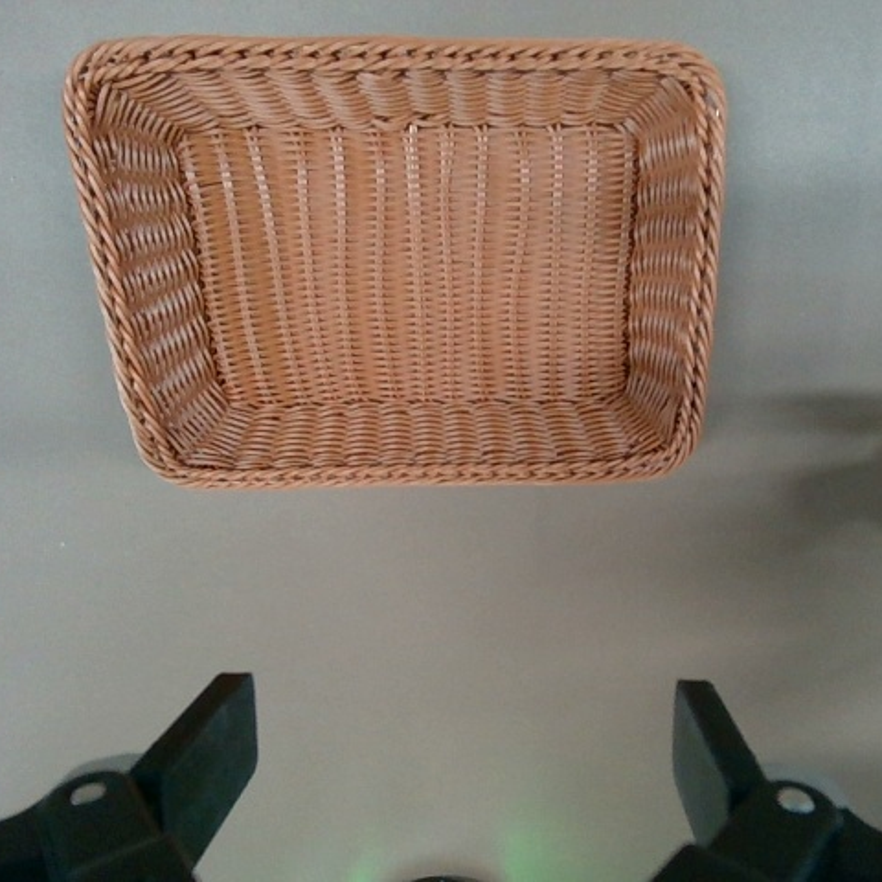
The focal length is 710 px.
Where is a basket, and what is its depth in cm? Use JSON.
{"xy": [392, 261], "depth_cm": 44.8}
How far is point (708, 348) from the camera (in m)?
0.42
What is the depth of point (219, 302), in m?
0.45
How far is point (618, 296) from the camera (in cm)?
45.9
